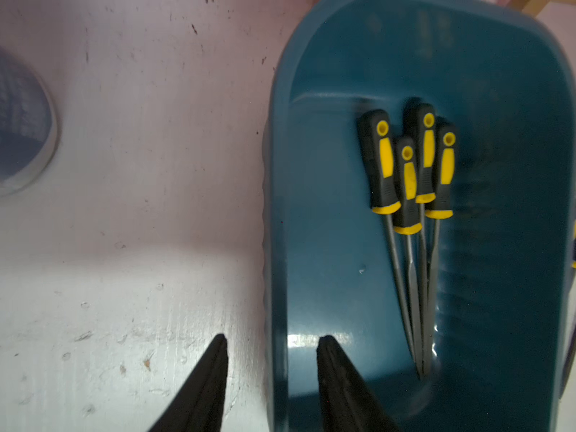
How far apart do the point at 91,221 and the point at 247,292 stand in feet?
0.29

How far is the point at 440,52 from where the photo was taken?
12.9 centimetres

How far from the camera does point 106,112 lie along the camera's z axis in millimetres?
113

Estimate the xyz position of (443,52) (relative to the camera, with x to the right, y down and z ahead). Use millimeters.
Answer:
(79, -78, 128)

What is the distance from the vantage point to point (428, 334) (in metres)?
0.19

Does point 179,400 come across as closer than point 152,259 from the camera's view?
Yes

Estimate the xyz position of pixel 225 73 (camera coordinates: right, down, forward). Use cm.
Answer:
(-3.5, -7.4, 13.1)

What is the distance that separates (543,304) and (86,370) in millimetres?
251

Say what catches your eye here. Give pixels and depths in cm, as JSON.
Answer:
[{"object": "shallow teal plastic storage box", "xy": [509, 112], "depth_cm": 15.0}]

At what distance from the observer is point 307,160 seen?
0.496 ft

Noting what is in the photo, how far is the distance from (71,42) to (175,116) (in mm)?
53

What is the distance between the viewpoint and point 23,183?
0.10 m

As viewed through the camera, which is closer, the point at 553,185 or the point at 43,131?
the point at 43,131

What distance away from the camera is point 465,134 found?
175 millimetres

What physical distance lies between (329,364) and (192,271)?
3.47 inches

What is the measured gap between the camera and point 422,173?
6.47 inches

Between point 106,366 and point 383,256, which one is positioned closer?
point 106,366

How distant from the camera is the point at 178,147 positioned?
126 millimetres
